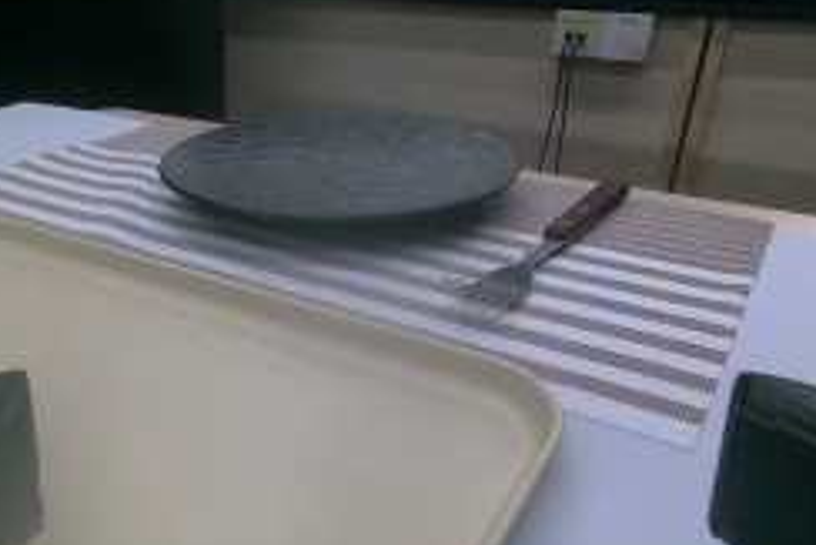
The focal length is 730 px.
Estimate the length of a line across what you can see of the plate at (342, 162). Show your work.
Actual size ≈ 20.3 cm
Opposite edges: (158, 167), (520, 167)
Apparent size = 520 − 158 = 362 px
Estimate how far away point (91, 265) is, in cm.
33.8
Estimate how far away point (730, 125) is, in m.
1.313
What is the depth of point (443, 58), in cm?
149.2
